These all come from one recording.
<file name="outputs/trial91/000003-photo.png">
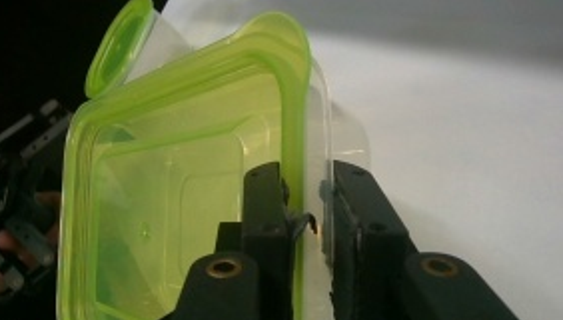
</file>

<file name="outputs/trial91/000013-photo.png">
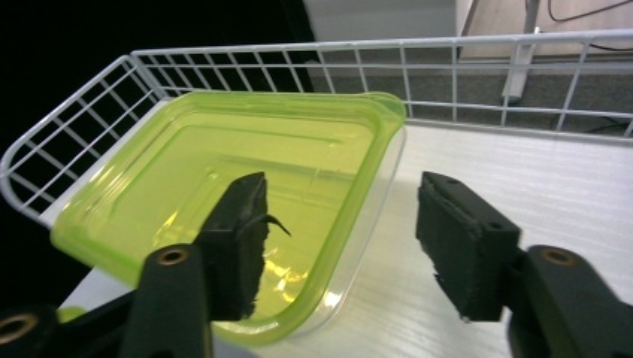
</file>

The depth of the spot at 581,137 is 15.6 cm.
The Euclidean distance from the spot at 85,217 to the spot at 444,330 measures 17.2 cm.
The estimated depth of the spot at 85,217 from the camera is 16.0 cm.
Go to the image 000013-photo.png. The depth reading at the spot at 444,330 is 12.3 cm.
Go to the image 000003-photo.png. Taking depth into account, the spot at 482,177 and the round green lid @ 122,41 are 31.4 cm apart.
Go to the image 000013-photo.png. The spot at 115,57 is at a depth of 104.3 cm.
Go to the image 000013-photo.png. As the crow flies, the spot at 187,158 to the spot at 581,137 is 20.4 cm.
